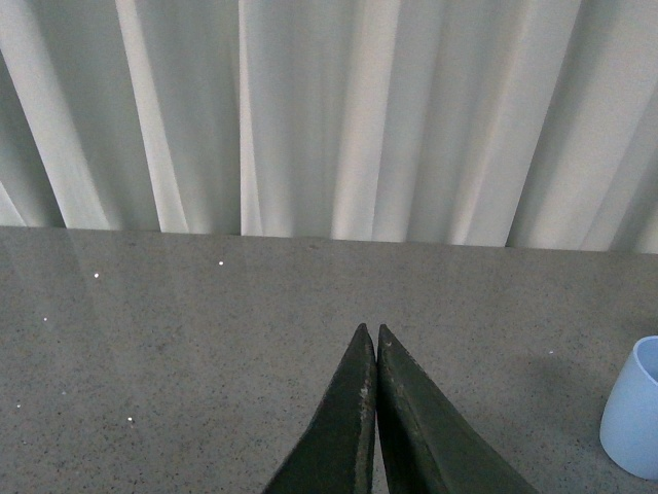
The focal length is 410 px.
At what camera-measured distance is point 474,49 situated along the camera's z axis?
0.531 m

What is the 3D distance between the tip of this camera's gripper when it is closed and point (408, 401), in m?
0.030

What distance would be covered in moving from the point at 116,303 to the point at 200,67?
333 mm

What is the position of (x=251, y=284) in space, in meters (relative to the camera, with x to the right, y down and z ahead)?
(-0.107, 0.044, 0.571)

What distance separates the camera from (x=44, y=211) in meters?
0.693

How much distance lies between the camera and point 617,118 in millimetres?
544

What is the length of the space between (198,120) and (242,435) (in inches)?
17.09

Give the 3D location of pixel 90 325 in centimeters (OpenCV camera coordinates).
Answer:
(-28.4, 8.7, 48.7)

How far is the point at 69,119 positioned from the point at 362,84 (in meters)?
0.413

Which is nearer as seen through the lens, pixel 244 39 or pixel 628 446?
pixel 628 446

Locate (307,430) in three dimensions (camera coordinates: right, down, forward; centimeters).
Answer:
(-0.3, 2.9, 6.6)

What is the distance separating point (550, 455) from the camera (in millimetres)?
363

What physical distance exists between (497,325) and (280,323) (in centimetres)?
27.0

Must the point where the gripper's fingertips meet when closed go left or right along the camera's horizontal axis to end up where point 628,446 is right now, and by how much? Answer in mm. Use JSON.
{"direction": "right", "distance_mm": 241}

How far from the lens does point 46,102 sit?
0.555 meters

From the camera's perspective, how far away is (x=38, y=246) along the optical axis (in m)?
0.640

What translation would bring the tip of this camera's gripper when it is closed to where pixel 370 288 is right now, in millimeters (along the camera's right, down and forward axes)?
(50, 28, 470)

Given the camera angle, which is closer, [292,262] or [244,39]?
[244,39]

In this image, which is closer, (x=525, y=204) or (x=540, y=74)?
(x=540, y=74)

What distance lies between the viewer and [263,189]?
0.628m

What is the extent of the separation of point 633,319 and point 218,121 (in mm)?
634

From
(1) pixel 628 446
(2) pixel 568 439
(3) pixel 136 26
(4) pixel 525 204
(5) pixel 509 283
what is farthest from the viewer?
(4) pixel 525 204

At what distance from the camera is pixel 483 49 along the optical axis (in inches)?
20.88

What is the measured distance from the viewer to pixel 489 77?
0.544 m

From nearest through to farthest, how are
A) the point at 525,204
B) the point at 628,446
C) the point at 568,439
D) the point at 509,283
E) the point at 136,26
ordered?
the point at 628,446
the point at 568,439
the point at 136,26
the point at 509,283
the point at 525,204

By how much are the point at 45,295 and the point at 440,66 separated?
599mm

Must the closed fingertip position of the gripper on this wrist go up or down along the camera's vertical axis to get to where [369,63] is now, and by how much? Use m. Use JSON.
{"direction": "up", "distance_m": 0.262}
